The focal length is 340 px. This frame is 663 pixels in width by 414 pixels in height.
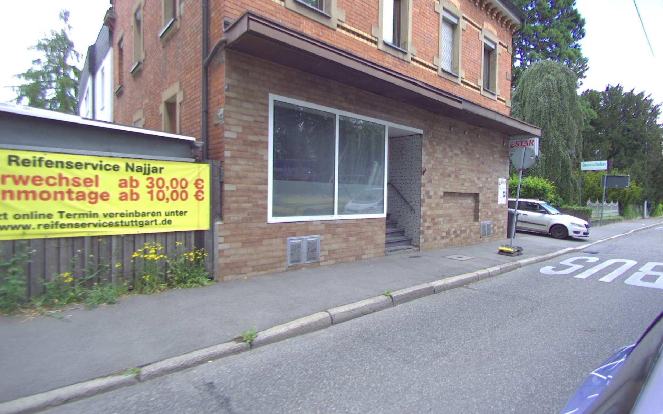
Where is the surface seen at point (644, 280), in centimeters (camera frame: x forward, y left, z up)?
(678, -628, -147)

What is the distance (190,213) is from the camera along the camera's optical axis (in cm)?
528

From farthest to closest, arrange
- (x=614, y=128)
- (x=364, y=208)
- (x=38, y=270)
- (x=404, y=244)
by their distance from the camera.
1. (x=614, y=128)
2. (x=404, y=244)
3. (x=364, y=208)
4. (x=38, y=270)

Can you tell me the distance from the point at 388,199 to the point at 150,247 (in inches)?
260

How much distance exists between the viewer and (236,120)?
18.3 feet

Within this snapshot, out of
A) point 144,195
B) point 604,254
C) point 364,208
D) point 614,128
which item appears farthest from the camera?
point 614,128

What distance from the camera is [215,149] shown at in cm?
577

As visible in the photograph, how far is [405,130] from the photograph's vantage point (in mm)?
9136

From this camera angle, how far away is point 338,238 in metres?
7.11

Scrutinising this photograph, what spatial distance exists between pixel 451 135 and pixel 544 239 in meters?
6.23

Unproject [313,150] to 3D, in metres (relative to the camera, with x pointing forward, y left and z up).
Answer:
(12.11, 0.49, 1.79)

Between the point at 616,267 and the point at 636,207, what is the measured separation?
30.5 m

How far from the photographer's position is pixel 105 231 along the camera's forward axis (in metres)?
4.56

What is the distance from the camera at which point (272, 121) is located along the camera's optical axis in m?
6.03

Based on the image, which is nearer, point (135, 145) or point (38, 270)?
point (38, 270)

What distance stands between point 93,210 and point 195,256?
1.49 m

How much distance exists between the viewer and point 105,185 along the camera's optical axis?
4.56 meters

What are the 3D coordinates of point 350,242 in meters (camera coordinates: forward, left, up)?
(7.34, -0.50, -0.82)

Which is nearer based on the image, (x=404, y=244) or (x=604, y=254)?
(x=404, y=244)

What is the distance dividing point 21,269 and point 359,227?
5517 millimetres

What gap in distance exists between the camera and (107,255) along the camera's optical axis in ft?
15.1

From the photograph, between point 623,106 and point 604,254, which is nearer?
point 604,254

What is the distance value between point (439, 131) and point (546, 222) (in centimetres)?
816
